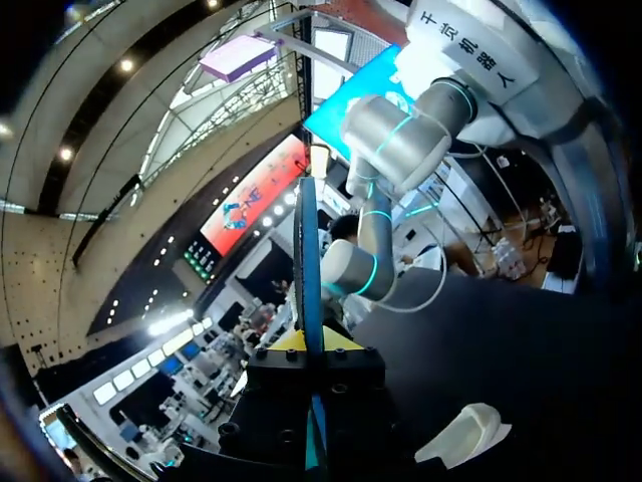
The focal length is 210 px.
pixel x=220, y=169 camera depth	523 cm
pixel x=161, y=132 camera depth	376 cm
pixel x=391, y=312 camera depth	85 cm
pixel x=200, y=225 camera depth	591 cm
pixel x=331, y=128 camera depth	126 cm
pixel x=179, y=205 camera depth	488 cm
